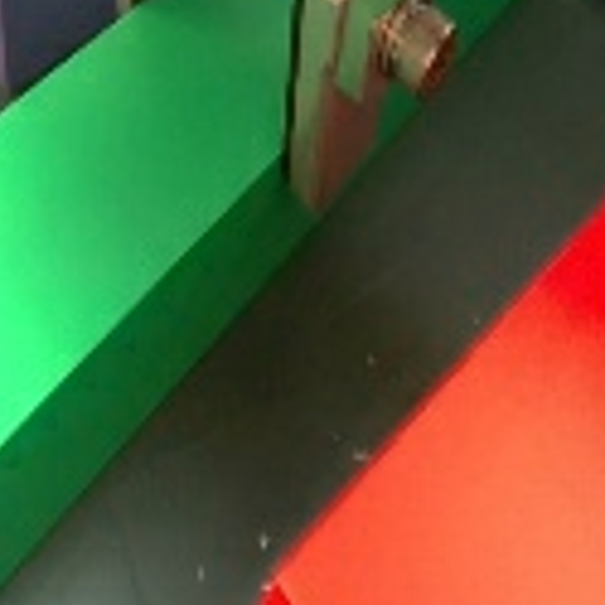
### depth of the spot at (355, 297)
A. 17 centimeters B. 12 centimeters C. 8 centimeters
A

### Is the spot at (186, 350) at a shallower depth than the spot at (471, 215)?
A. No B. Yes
B

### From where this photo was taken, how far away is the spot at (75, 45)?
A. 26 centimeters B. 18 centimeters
B

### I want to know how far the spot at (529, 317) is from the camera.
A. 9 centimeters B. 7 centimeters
A

